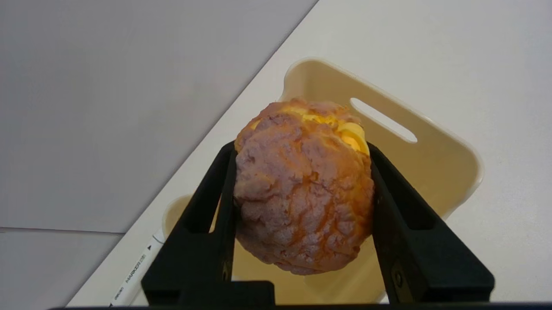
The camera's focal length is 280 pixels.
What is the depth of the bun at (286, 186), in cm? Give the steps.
True size ≈ 5.3 cm
Opposite edges: (234, 185), (373, 188)
Size in the image = √((373 − 234)² + (188 − 185)²) = 139 px
Depth = focal length × true size / size in the image = 280 × 5.3 / 139 = 10.7 cm
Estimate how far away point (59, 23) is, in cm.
16.1
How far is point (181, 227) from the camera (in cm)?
8.9
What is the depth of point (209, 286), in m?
0.067
